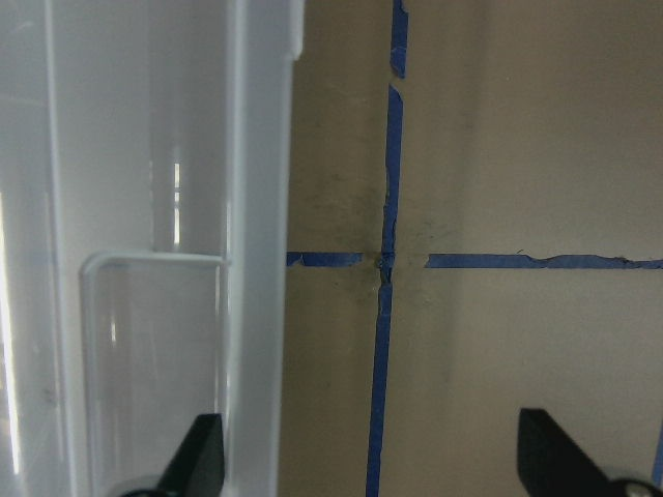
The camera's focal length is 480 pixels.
Query: Do you think the surface at 560,389 or the surface at 257,195 is closer to the camera?
Result: the surface at 257,195
Query: What distance separates the surface at 261,186 from the camera, in cm? A rough figure will do.
Result: 31 cm
Query: Find the distance between the surface at 425,115 and the camera. In cm, please. A rough figure will do.
Result: 31 cm
Query: What distance separates the surface at 292,408 from the surface at 425,115, in cm? A rough figure will do.
Result: 22 cm
Query: What distance separates the surface at 462,302 from the camera, in cm? A rough figure will do.
Result: 34 cm
Query: Give me the range from the camera to the surface at 173,445. In cm, please. A rough figure will do.
Result: 33 cm
Query: What's the camera's distance to the surface at 292,408, in cm? A rough figure will do.
Result: 34 cm
